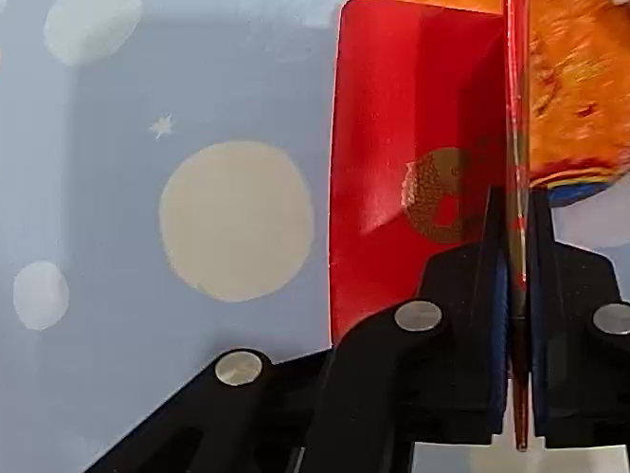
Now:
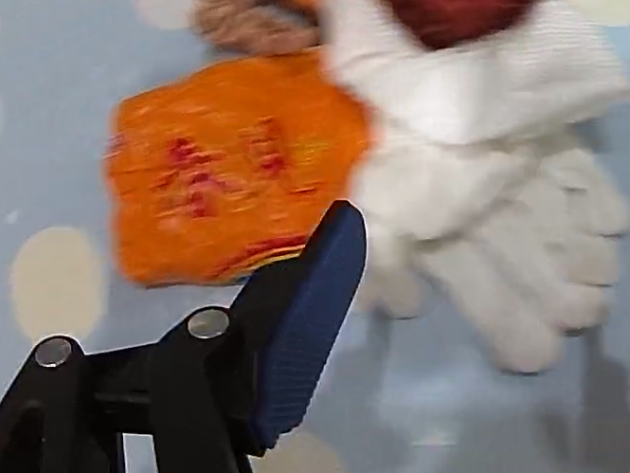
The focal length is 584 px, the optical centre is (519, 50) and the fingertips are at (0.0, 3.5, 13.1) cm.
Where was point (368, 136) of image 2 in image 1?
out of view
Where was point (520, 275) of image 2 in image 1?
out of view
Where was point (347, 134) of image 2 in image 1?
[618, 57]
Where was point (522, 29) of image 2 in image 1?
out of view
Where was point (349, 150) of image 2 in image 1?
[628, 73]
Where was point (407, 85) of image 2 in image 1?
out of view
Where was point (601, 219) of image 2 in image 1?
out of view
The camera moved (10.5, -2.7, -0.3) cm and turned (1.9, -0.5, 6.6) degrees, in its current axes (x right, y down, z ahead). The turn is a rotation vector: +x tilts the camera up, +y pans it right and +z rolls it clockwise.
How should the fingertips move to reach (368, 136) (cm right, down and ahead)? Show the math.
Same point in image 1: out of view, so can't triangulate
Estimated depth ~ 21.0 cm
Right of the camera ~ -5.6 cm
Down from the camera ~ 3.2 cm
From the fingertips = (right, down, depth) - fingertips = (-5.6, 3.2, 21.0) - (0.0, 3.5, 13.1) = (-5.6, -0.3, 7.9) cm
Between the fingers? no
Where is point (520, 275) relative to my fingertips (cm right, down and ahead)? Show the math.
Same point in image 1: out of view, so can't triangulate
Estimated depth ~ 20.4 cm
Right of the camera ~ 0.0 cm
Down from the camera ~ 8.3 cm
From the fingertips = (right, down, depth) - fingertips = (0.0, 8.3, 20.4) - (0.0, 3.5, 13.1) = (0.0, 4.8, 7.3) cm
Between the fingers? no
